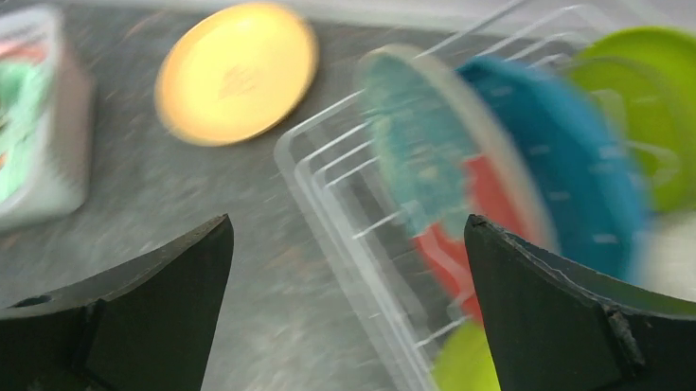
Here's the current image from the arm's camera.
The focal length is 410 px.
Q1. with the gripper stationary, does the blue plate at (584, 174) need to move left to line up with it? (Y/N)
A1. Y

Q2. Is it true that advancing the gripper 2.8 centimeters would make its fingertips overshoot the blue plate at (584, 174)? (Y/N)
A2. N

